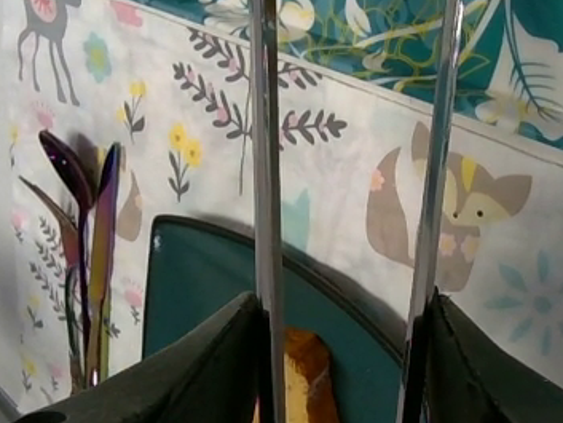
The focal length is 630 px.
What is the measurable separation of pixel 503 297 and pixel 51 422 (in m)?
0.174

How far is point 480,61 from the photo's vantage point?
203 millimetres

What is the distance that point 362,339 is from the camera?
24.1 cm

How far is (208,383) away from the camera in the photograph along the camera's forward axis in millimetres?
97

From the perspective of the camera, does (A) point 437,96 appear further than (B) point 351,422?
No

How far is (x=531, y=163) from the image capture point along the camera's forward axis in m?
0.198

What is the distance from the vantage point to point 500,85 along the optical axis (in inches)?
7.86

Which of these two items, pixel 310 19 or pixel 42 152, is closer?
pixel 310 19

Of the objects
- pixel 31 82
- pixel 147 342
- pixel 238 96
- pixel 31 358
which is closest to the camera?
pixel 238 96

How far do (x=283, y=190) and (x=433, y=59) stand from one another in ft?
0.319

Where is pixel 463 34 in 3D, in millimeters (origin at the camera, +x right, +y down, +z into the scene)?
(61, -59, 205)

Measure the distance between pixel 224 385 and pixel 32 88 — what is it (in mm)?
368

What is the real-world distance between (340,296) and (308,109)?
0.079 meters

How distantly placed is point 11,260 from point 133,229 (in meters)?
0.182

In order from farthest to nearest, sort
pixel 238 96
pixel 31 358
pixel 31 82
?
pixel 31 358 > pixel 31 82 > pixel 238 96

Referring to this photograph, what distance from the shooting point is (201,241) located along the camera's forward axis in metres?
0.299

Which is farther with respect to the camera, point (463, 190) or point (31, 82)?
point (31, 82)

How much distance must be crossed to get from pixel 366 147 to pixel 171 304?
0.144m

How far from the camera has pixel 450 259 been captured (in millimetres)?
229

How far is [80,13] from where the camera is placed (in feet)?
1.215

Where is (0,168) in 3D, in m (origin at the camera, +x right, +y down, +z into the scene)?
(-0.203, -0.031, 0.491)

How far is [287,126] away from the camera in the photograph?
0.275 meters

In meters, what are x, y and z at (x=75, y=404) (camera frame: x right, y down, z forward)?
(-0.027, 0.026, 0.086)
